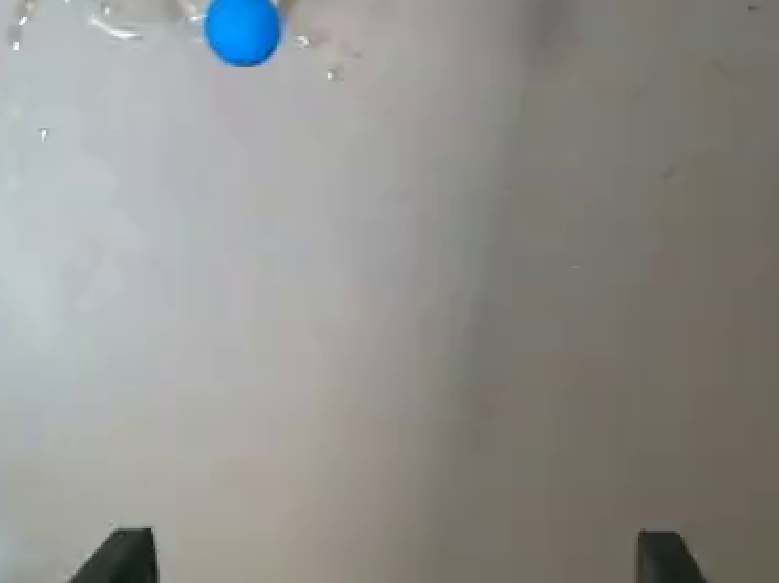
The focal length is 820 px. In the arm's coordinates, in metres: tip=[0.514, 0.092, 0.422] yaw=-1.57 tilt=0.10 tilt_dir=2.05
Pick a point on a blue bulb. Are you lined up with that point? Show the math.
Blue bulb: pixel (242, 26)
Going straight down, the gripper lands at: (492, 236)
Gap right in the picture ≈ -0.101 m
Gap up in the picture ≈ 0.121 m
Picture right, in the arm's axes = (cos(yaw), sin(yaw)) = (cos(-1.57), sin(-1.57)) = (0.001, -1.000)
Picture up, in the arm's axes = (-sin(yaw), cos(yaw)) = (1.000, 0.001)
Move = gap right * picture right + gap up * picture up = -0.101 * (0.001, -1.000) + 0.121 * (1.000, 0.001) = (0.121, 0.101) m
New position = tip + move = (0.514, 0.092) + (0.121, 0.101) = (0.635, 0.193) m
Distance to move = sqrt(0.121^2 + 0.101^2) = 0.158 m
Lined up (within 0.02 m)? 0.158 >= 0.02, so no
